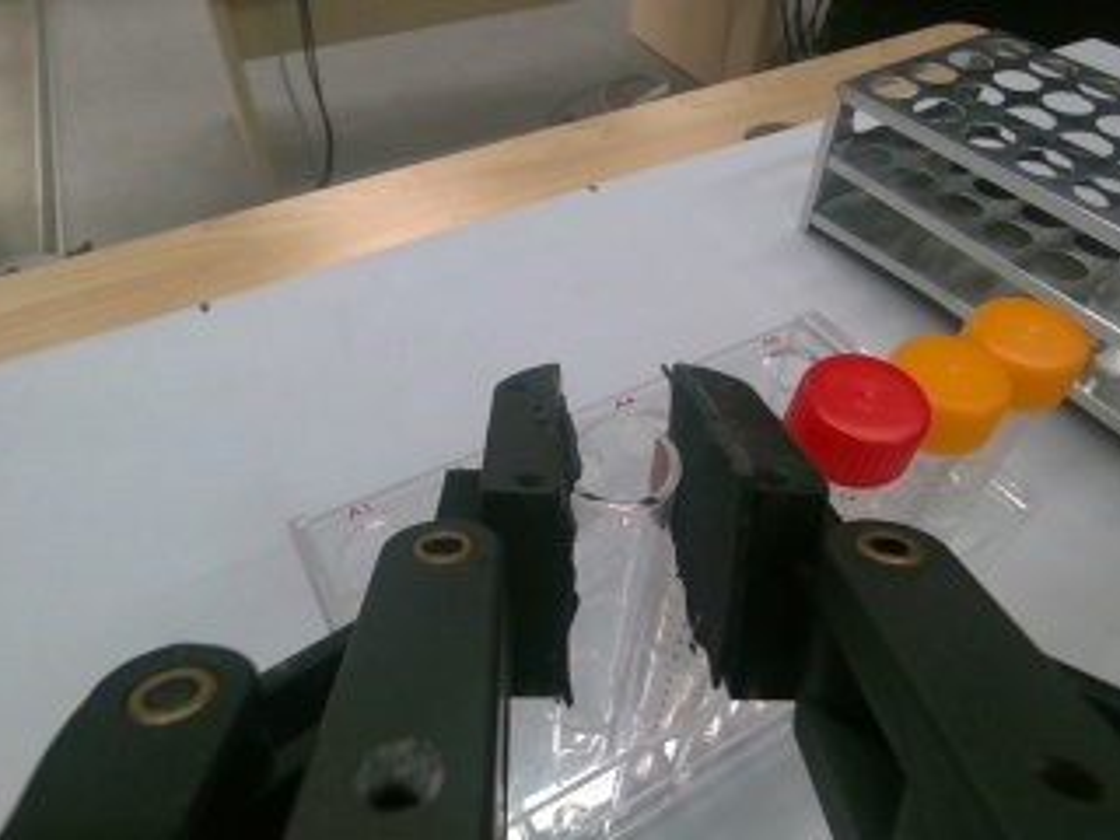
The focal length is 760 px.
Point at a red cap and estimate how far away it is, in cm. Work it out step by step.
Pixel: (855, 421)
Edge pixels: (799, 392), (914, 450)
Apparent span = sqrt((914 - 799)^2 + (450 - 392)^2) = 129 px
True span: about 1.9 cm
Distance = focal length * true span / apparent span = 760 * 1.9 / 129 = 11.2 cm
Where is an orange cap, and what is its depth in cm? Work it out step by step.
Pixel: (1037, 341)
Edge pixels: (1000, 297), (1064, 393)
Apparent span = sqrt((1064 - 1000)^2 + (393 - 297)^2) = 115 px
True span: about 2.1 cm
Distance = focal length * true span / apparent span = 760 * 2.1 / 115 = 13.9 cm
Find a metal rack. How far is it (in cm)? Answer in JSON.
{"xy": [1006, 159], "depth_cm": 27.3}
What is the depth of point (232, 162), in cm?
181.8
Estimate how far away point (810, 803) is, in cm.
19.7
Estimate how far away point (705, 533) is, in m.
0.092
